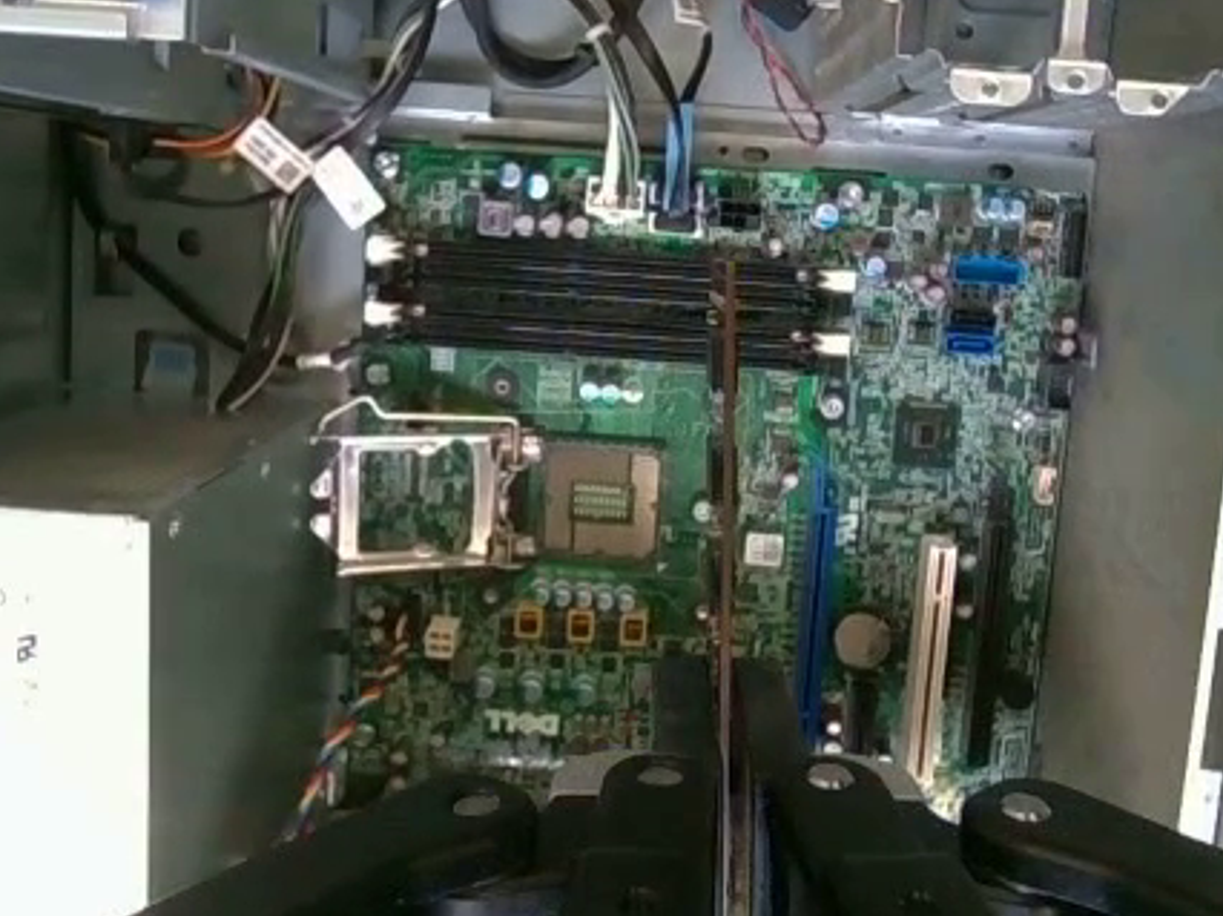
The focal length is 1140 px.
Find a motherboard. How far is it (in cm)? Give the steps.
Position in the image: (575, 529)
Edge pixels: (340, 472), (1054, 509)
Size in the image = √((1054 − 340)² + (509 − 472)²) = 715 px
Real size ≈ 24.4 cm
Distance = focal length × real size ÷ size in the image = 1140 × 24.4 ÷ 715 = 38.9 cm
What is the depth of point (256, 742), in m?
0.335
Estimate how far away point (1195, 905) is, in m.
0.092
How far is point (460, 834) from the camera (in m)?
0.103
